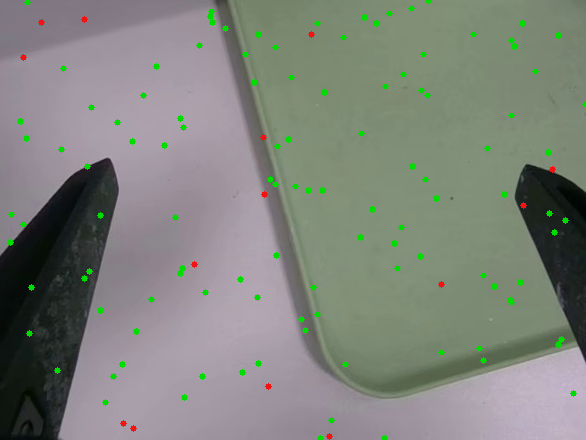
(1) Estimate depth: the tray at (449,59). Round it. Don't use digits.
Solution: Thirty centimetres.
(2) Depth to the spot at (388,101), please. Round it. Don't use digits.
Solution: Twenty-nine centimetres.
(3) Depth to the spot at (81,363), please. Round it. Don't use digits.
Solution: Twenty-seven centimetres.
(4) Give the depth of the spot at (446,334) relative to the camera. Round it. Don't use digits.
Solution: Twenty-eight centimetres.
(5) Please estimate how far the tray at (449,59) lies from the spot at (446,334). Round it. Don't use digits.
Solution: Fifteen centimetres.
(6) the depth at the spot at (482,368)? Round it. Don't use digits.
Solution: Twenty-seven centimetres.
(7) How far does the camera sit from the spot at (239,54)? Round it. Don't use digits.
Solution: Twenty-nine centimetres.
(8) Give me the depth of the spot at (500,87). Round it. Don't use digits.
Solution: Twenty-nine centimetres.
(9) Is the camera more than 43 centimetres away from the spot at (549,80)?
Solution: No.
